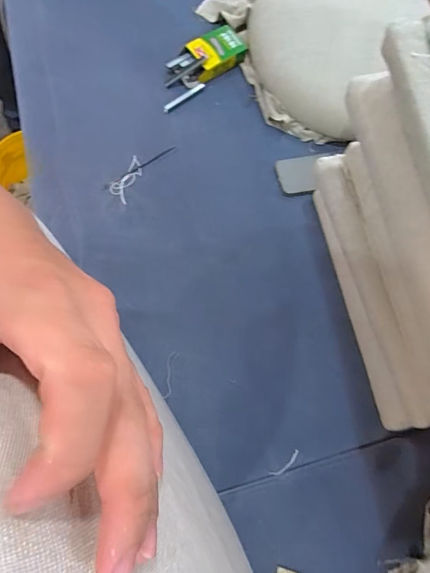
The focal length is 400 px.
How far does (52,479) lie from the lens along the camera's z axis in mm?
117

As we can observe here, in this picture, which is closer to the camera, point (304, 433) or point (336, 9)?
point (304, 433)

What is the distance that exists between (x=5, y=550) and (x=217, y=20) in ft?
3.283

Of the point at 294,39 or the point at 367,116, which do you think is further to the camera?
the point at 294,39

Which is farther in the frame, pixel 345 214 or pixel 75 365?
pixel 345 214

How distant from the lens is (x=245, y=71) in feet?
2.740

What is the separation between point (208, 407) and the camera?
66.9 centimetres

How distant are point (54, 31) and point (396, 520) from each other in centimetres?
115.1

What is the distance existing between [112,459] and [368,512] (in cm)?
66.0

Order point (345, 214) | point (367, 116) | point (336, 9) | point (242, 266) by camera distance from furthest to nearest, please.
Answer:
point (336, 9) > point (242, 266) > point (345, 214) > point (367, 116)

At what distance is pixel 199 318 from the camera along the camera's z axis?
70.1 centimetres

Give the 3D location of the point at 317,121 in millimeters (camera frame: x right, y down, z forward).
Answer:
(212, -341, 797)

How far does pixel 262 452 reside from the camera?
2.174 ft

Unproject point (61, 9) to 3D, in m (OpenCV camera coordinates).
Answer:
(-0.344, -0.623, 0.879)

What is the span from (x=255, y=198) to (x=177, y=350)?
32.8 cm

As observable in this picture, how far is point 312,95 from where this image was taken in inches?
31.07

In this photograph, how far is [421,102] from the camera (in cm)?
39.9

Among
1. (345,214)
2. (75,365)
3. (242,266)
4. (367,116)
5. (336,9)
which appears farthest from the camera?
(336,9)

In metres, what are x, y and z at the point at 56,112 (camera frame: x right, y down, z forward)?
(-0.320, -0.354, 0.802)

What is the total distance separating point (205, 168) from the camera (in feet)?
2.525

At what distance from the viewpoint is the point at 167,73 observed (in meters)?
0.820

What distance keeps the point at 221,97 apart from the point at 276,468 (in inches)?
28.23

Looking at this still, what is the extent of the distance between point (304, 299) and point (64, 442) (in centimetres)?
63.6
